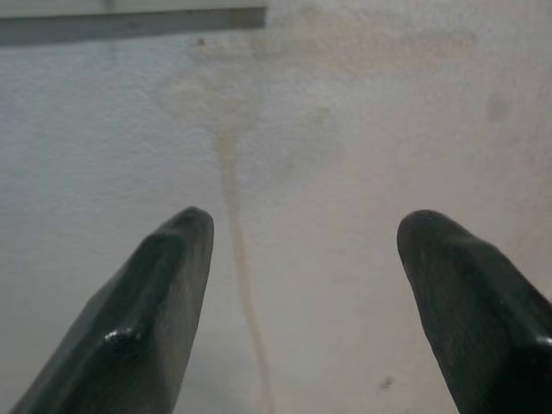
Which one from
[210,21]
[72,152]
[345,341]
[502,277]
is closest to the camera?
[502,277]

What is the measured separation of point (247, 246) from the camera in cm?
24.0

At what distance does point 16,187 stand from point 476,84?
0.890 ft

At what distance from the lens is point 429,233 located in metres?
0.09

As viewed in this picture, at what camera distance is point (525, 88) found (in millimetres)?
202

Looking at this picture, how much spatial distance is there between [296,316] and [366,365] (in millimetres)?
100

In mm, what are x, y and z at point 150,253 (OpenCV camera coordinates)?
(-25, 10, 70)

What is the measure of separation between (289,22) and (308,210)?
112 millimetres

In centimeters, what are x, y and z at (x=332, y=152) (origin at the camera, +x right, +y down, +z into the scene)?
(3.4, -3.1, 21.1)

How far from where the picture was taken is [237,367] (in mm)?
307

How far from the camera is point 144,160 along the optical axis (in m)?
0.20

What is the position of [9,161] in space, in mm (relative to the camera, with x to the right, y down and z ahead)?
(-148, -23, 191)

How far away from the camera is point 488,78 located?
0.645ft

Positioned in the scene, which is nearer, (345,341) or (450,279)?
(450,279)

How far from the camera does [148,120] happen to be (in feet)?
0.62

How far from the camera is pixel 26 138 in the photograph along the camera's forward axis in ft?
0.61

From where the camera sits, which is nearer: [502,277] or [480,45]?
[502,277]

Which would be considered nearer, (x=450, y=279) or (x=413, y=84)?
(x=450, y=279)

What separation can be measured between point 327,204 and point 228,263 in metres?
0.08

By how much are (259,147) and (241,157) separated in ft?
0.04

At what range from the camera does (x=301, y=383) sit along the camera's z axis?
330 mm

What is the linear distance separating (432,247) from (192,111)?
0.483 feet

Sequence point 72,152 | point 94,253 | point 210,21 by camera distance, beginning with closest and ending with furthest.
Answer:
point 210,21
point 72,152
point 94,253
